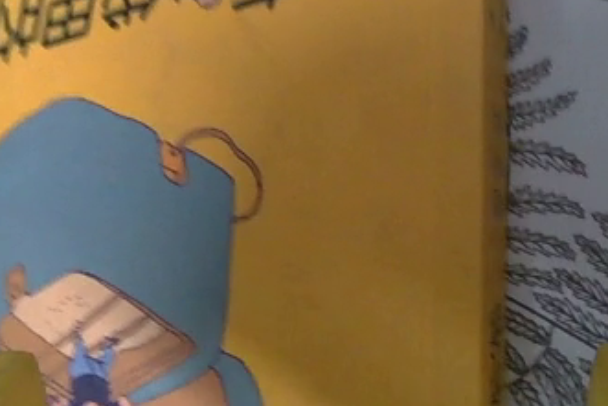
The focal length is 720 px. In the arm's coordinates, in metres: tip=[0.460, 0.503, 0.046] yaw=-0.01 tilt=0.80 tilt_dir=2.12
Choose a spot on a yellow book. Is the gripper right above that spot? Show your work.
Yellow book: pixel (169, 112)
Where the gripper would land: (352, 370)
Offset right in the picture ≈ -0.032 m
Offset up in the picture ≈ 0.041 m
Picture right, in the arm's axes = (cos(yaw), sin(yaw)) = (cos(-0.01), sin(-0.01)) = (1.000, -0.010)
Picture up, in the arm's axes = (-sin(yaw), cos(yaw)) = (0.010, 1.000)
Move = offset right · picture right + offset up · picture up = -0.032 · (1.000, -0.010) + 0.041 · (0.010, 1.000) = (-0.032, 0.041) m
New position = tip + move = (0.460, 0.503) + (-0.032, 0.041) = (0.428, 0.544) m
Length of the move = √((-0.032)² + 0.041²) = 0.052 m
Lined up (within 0.02 m)? 0.052 ≥ 0.02, so no
